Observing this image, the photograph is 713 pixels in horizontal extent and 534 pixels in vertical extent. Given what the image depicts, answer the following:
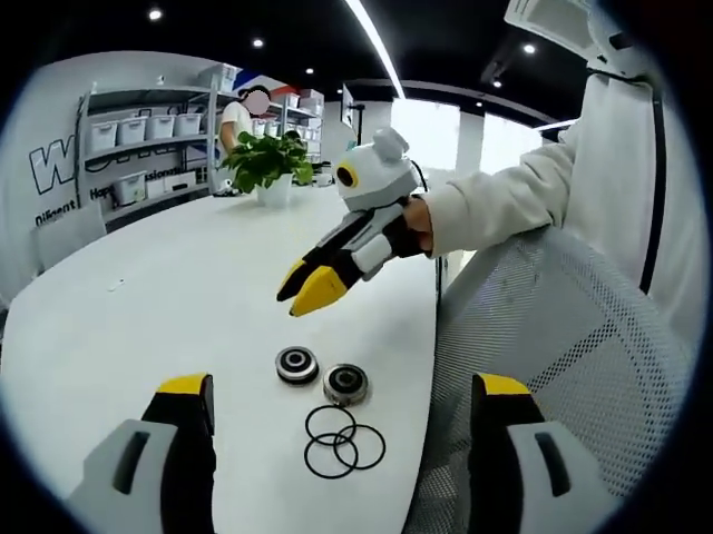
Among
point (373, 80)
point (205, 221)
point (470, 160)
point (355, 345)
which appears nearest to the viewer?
point (355, 345)

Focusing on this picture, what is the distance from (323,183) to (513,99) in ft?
16.069

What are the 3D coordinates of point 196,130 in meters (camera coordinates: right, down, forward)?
(-1.563, -1.416, 1.670)

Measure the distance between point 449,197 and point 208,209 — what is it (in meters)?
0.938

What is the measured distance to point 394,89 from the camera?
4.146 metres

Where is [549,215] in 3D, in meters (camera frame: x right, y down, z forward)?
(0.249, -0.070, 0.212)

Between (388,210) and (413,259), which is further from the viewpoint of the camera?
(413,259)

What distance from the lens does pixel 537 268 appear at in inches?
8.30

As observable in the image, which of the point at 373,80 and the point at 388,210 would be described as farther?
the point at 373,80

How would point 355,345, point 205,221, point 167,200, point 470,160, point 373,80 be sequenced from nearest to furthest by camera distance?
point 355,345 < point 205,221 < point 167,200 < point 373,80 < point 470,160

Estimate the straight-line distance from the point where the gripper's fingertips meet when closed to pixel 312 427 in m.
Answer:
0.106

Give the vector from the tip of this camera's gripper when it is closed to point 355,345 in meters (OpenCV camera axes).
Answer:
(0.001, 0.030, 0.155)

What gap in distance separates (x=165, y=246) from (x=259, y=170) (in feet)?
1.428

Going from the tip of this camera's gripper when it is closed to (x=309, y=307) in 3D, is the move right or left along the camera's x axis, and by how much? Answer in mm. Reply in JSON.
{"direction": "left", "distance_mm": 40}

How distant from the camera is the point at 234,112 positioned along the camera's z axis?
51.39 inches

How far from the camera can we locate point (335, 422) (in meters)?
0.180

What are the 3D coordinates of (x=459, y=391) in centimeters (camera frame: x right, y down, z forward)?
(12.3, 13.7, 22.3)

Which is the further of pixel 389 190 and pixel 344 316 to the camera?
pixel 344 316

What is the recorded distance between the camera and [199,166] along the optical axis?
2.232m

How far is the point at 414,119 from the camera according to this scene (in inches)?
176.40

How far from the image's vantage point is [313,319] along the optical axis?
30.6 cm

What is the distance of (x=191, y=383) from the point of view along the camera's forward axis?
8.0 centimetres

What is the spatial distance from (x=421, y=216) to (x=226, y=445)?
0.293 m

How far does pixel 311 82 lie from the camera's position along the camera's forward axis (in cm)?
380.1

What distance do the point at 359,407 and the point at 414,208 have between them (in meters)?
0.206

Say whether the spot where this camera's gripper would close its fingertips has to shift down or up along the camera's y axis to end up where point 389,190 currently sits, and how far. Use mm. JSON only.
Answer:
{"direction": "up", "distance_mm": 133}

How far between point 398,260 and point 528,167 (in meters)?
0.319
